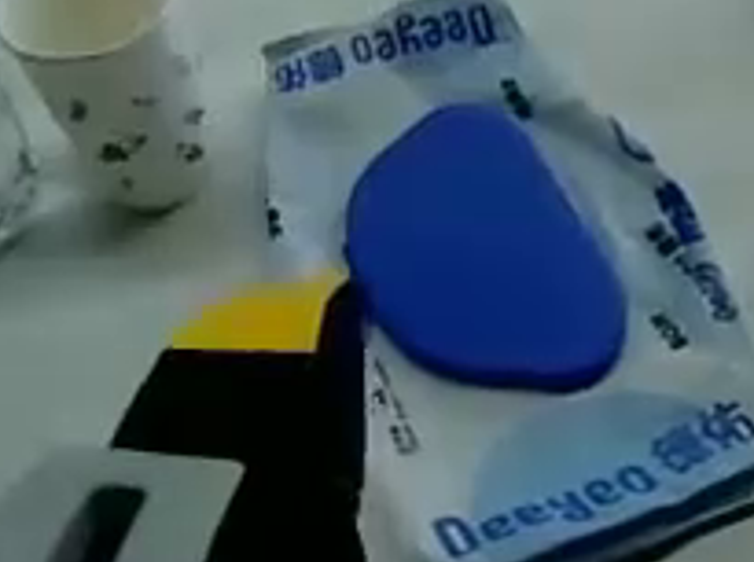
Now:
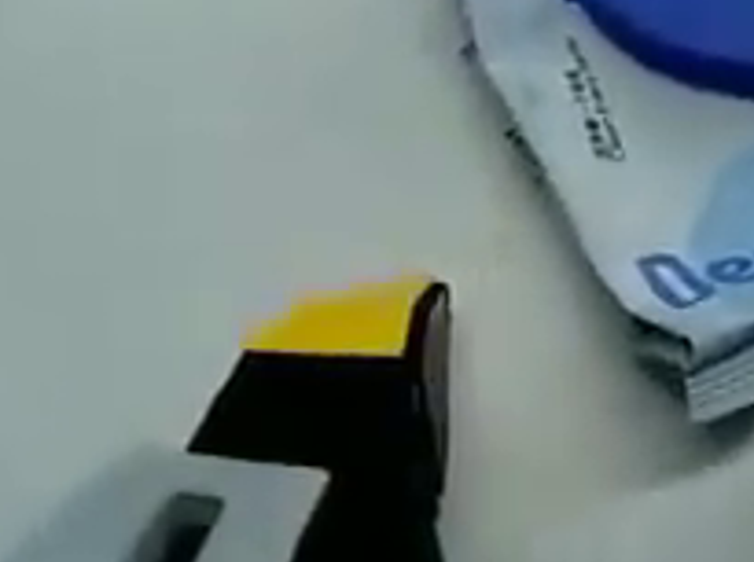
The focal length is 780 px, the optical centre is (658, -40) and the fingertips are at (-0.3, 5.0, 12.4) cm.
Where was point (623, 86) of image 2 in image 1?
[416, 394]
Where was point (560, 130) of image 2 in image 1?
[373, 436]
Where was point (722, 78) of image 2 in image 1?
[487, 379]
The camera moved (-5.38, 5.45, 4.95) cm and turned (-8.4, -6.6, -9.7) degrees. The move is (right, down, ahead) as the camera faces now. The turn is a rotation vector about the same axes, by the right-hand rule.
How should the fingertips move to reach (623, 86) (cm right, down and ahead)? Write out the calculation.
In image 1: (416, 394)
Lens distortion: too large to triangulate
Depth ~ 15.6 cm
Right of the camera = (x - centre x) * depth / focal length = (623 - 658) * 15.6 / 780 = -0.7 cm
Down from the camera = (y - centre y) * depth / focal length = (86 - (-40)) * 15.6 / 780 = 2.5 cm
From the fingertips = (right, down, depth) - fingertips = (-0.7, 2.5, 15.6) - (-0.3, 5.0, 12.4) = (-0.4, -2.5, 3.2) cm
Would closing now pinch that exact spot? no
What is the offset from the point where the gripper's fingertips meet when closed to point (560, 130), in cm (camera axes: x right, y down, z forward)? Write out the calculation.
In image 1: (373, 436)
Lens distortion: too large to triangulate
Depth ~ 14.2 cm
Right of the camera = (x - centre x) * depth / focal length = (560 - 658) * 14.2 / 780 = -1.8 cm
Down from the camera = (y - centre y) * depth / focal length = (130 - (-40)) * 14.2 / 780 = 3.1 cm
From the fingertips = (right, down, depth) - fingertips = (-1.8, 3.1, 14.2) - (-0.3, 5.0, 12.4) = (-1.5, -1.9, 1.8) cm
Would closing now pinch that exact spot? no
